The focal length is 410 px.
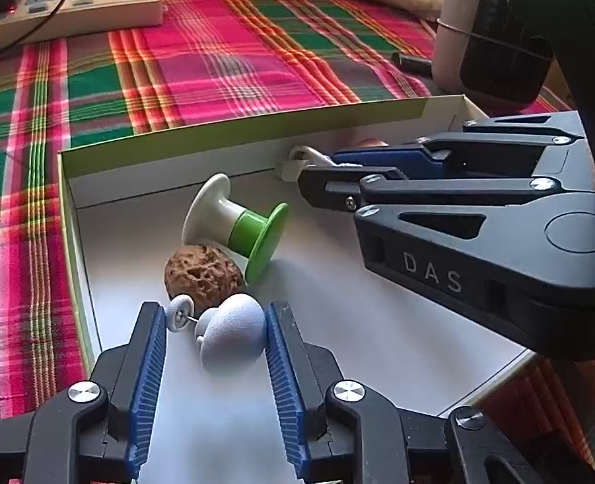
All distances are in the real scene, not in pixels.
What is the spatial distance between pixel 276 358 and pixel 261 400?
45 millimetres

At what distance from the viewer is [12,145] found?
0.602 feet

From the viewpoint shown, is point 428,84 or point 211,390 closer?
point 211,390

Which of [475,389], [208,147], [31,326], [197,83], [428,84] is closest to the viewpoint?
[31,326]

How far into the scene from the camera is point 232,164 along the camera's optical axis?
19.0cm

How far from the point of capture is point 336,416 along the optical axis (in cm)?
7.9

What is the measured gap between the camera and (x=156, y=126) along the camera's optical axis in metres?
0.21

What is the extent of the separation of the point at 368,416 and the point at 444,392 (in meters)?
0.09

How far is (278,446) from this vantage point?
0.13 m

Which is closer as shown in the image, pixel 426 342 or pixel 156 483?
pixel 156 483

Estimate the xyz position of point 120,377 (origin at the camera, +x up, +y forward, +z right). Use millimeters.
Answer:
(-30, 78, -37)

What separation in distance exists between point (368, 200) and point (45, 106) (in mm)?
206

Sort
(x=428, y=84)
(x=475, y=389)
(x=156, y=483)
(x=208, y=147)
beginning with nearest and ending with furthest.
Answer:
1. (x=156, y=483)
2. (x=475, y=389)
3. (x=208, y=147)
4. (x=428, y=84)

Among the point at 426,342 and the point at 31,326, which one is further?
the point at 426,342

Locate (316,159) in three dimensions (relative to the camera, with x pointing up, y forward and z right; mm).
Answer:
(38, 189, 10)

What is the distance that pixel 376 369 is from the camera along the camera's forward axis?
0.15m

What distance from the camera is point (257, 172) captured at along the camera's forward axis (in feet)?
0.66

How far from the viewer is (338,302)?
0.17m

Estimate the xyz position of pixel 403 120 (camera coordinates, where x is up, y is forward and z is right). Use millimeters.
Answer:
(69, 228, 65)

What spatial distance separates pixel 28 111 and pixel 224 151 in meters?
0.14

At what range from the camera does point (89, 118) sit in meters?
0.21

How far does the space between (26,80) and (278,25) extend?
23.2 cm

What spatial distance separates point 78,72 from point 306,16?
0.24 meters
